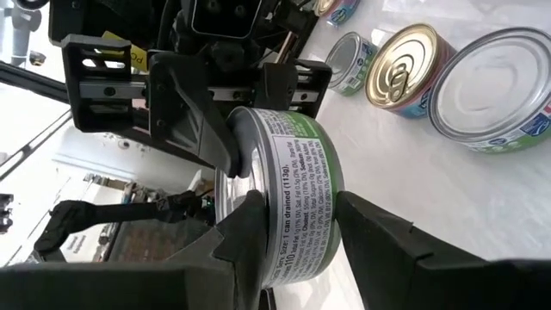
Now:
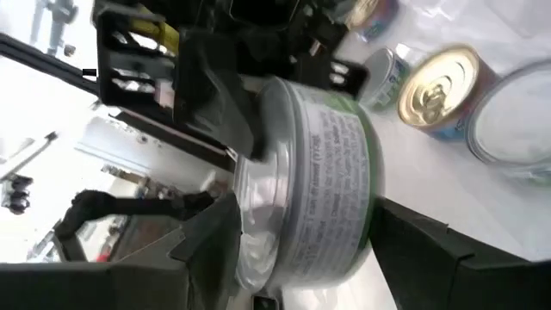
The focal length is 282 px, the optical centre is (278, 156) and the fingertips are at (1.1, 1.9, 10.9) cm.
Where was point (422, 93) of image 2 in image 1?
[387, 73]
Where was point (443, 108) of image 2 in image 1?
[407, 86]
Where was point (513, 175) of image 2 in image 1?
[473, 145]
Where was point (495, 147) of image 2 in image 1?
[455, 120]
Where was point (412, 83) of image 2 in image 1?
[378, 63]
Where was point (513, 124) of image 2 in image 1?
[470, 96]
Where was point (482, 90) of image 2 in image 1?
[441, 66]
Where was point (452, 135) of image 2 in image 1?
[417, 112]
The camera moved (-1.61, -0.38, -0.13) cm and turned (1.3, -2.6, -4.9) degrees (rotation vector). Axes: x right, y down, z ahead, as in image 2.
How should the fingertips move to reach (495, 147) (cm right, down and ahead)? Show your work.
In image 1: (455, 120)
Lens distortion: small
Corrected for the turn = (455, 120) rotated by (-1.3, 2.6, 4.9) degrees = (475, 142)
Disparity in x = 475 − 495 = -20 px
Pixels from centre = 475 − 278 = 197 px
Depth = (focal length × move right − pixels from centre × move ahead) ÷ disparity = (282 × (-1.61) − 197 × (-0.13)) ÷ (-20) = (-454.02 − (-25.61)) ÷ (-20) = -428.41 ÷ (-20) = 21.4 cm
Right of the camera ≈ 16.7 cm
Down from the camera ≈ -0.7 cm
From the fingertips = (right, down, depth) − fingertips = (16.7, -0.7, 21.4) − (1.1, 1.9, 10.9) = (15.6, -2.6, 10.5) cm
Between the fingers? no
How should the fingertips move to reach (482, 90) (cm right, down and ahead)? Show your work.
In image 1: (441, 66)
Lens distortion: small
Corrected for the turn = (441, 66) rotated by (-1.3, 2.6, 4.9) degrees = (464, 86)
Disparity in x = 464 − 482 = -18 px
Pixels from centre = 464 − 278 = 186 px
Depth = (focal length × move right − pixels from centre × move ahead) ÷ disparity = (282 × (-1.61) − 186 × (-0.13)) ÷ (-18) = (-454.02 − (-24.18)) ÷ (-18) = -429.84 ÷ (-18) = 23.9 cm
Right of the camera ≈ 17.5 cm
Down from the camera ≈ -5.7 cm
From the fingertips = (right, down, depth) − fingertips = (17.5, -5.7, 23.9) − (1.1, 1.9, 10.9) = (16.4, -7.6, 13.0) cm
Between the fingers? no
